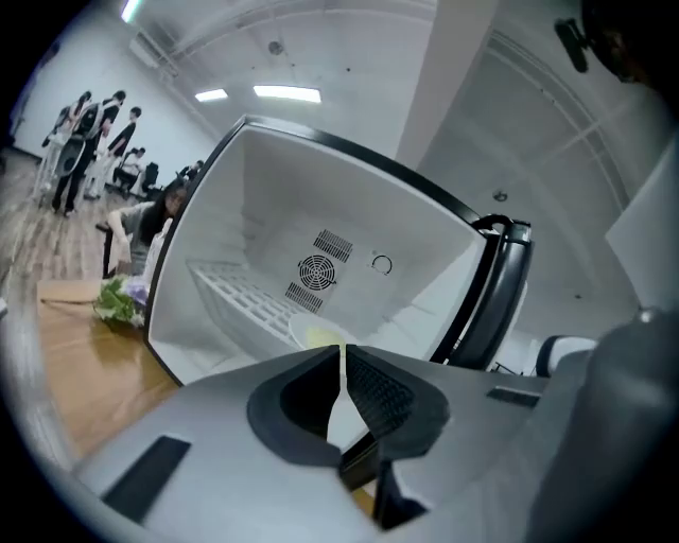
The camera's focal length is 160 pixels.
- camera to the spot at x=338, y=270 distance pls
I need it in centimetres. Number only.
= 34.9
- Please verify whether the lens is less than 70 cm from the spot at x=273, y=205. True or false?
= true
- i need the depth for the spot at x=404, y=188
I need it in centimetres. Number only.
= 15.3
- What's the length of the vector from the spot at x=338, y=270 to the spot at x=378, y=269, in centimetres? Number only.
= 8.7
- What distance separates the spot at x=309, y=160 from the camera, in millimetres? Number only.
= 186
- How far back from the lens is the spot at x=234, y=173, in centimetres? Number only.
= 20.5
